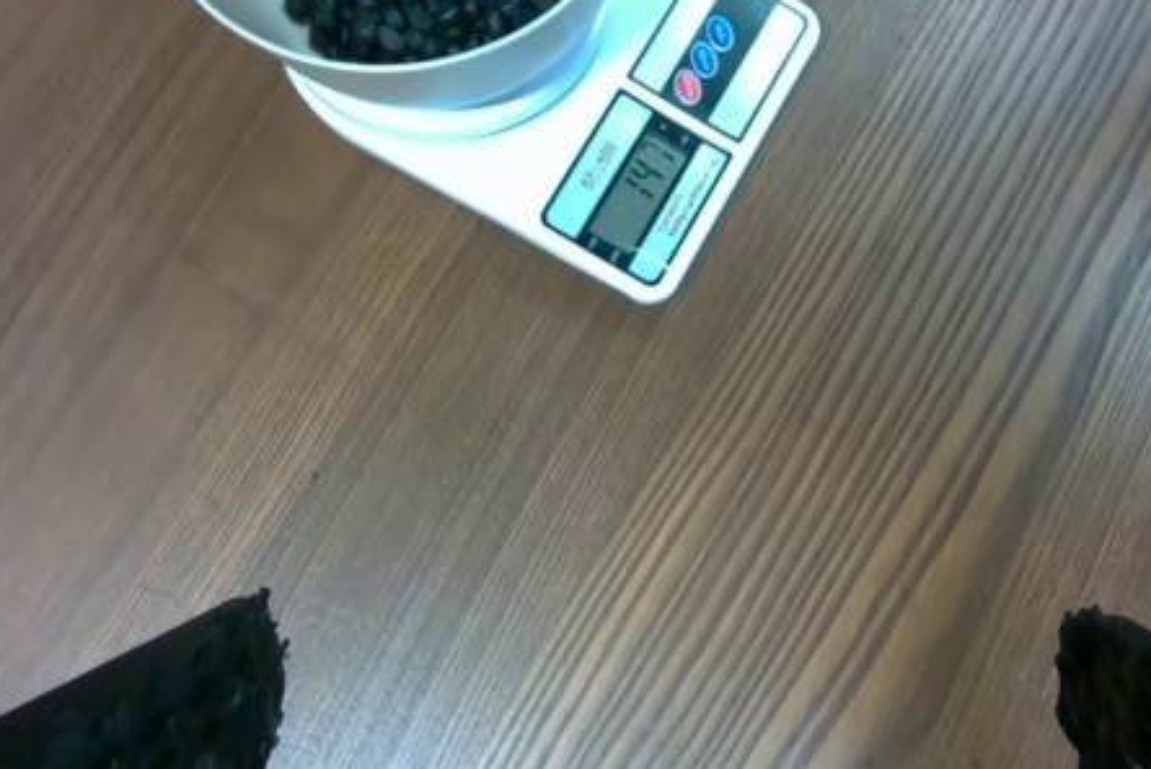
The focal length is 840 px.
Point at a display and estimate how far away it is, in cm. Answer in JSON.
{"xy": [655, 164], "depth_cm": 35.2}
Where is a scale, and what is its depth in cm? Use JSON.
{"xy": [598, 164], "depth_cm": 34.6}
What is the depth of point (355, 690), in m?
0.328
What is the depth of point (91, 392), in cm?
34.3
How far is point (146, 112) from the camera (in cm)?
36.4
